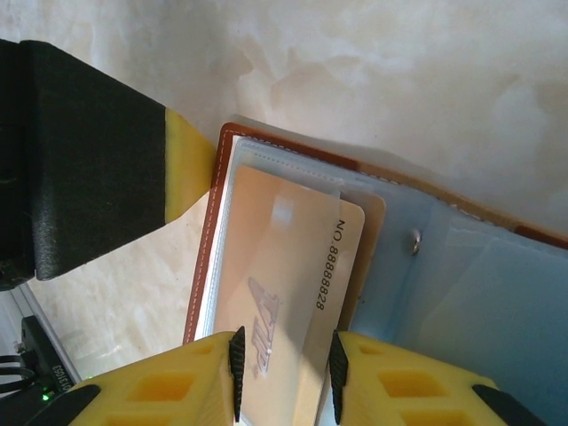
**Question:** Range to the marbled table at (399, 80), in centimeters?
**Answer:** Roughly 9.0 cm

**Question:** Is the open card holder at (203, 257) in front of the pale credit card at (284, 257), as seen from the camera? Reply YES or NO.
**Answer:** NO

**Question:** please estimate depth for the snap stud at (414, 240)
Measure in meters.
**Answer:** Roughly 0.090 m

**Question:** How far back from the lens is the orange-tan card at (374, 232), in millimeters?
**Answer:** Roughly 94 mm

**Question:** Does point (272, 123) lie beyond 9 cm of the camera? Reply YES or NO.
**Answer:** YES

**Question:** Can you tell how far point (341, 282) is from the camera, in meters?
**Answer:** Roughly 0.098 m

